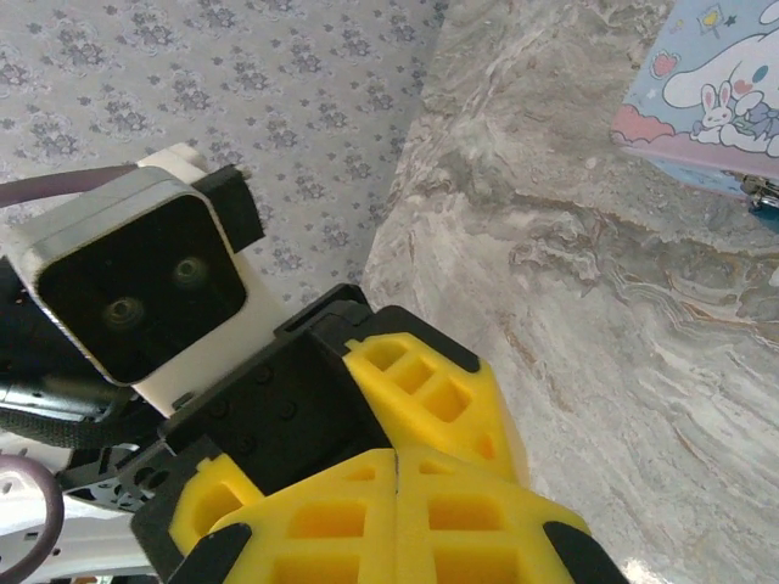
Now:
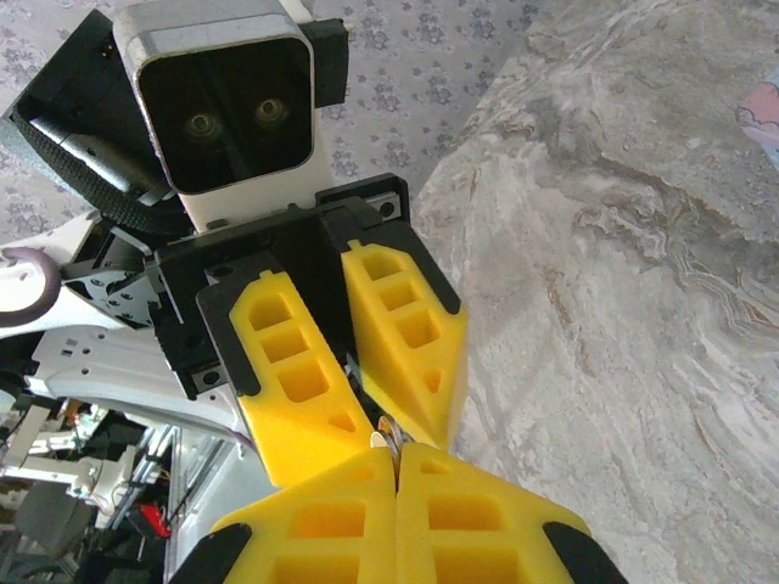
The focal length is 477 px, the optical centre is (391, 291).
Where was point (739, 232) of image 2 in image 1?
[656, 237]
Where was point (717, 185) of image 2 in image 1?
[623, 197]
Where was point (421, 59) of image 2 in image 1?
[332, 143]
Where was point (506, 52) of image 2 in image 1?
[409, 117]
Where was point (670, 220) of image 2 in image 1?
[593, 240]
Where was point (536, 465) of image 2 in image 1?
hidden
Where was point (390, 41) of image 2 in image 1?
[298, 137]
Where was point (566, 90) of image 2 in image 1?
[469, 140]
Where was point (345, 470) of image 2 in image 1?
on the gripper
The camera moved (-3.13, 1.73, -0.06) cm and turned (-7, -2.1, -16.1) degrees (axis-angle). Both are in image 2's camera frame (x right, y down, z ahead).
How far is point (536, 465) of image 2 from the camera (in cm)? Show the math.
Same point in image 1: hidden, so can't triangulate
Depth ≈ 36.9 cm
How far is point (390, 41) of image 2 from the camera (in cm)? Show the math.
Same point in image 1: (298, 137)
Lens distortion: small
Corrected for the turn = (298, 137) rotated by (7, 2.1, 16.1) degrees = (368, 53)
Parallax in x = 368 − 390 = -22 px
Pixels from centre = 368 − 391 = -23 px
Depth = (focal length × move right − pixels from centre × move ahead) ÷ parallax = (477 × (-3.13) − (-23) × (-0.06)) ÷ (-22) = (-1493.01 − 1.38) ÷ (-22) = -1494.39 ÷ (-22) = 67.9 cm
